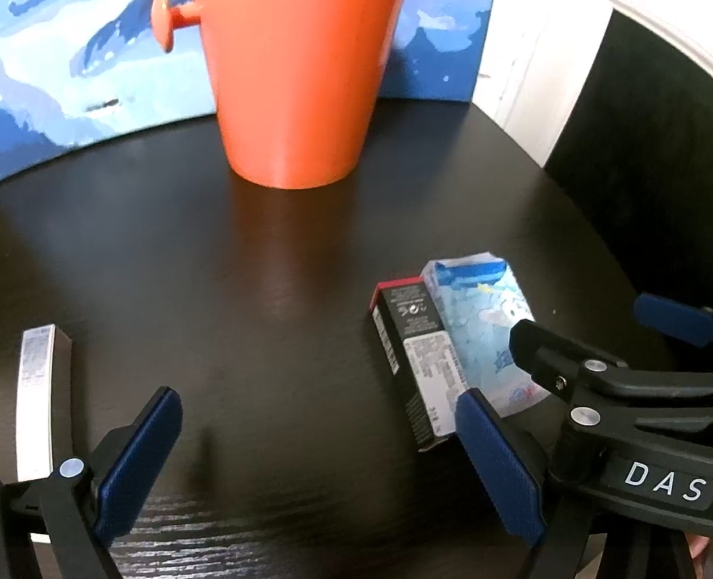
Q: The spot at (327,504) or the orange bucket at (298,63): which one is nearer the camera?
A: The spot at (327,504) sits closer.
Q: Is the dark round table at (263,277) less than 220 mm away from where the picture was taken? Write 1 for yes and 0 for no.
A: 1
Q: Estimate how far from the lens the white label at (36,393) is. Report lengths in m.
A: Close to 0.096 m.
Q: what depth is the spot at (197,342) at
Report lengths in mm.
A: 143 mm or so.
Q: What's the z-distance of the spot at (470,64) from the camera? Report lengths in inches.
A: Its depth is about 11.4 in.
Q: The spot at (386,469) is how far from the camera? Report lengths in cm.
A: Close to 12.6 cm.
